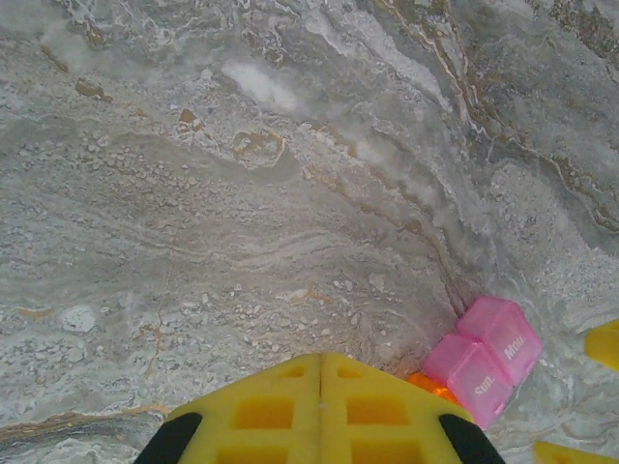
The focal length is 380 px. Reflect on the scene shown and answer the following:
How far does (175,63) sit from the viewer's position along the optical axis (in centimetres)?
14.6

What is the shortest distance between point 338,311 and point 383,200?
5.8 centimetres

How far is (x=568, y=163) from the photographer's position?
0.237 m

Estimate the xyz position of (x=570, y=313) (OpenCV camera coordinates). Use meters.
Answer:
(0.166, 0.053, 0.244)

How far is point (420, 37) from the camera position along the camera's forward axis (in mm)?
190

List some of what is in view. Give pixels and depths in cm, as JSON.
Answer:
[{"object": "containers", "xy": [484, 360], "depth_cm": 18.3}]

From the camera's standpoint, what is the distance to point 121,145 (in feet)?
0.460

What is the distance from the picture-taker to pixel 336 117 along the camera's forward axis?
174 mm

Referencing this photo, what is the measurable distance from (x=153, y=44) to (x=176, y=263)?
0.276 feet

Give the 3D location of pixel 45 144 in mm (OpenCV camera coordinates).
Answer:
(-94, -31, 131)

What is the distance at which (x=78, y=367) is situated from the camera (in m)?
0.138

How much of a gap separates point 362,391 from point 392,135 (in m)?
0.140

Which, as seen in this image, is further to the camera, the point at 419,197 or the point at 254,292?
the point at 419,197

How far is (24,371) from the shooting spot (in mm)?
131

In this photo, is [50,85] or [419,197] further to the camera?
[419,197]

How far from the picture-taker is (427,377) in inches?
7.47

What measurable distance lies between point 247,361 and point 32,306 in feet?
0.268

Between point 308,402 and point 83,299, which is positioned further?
point 83,299
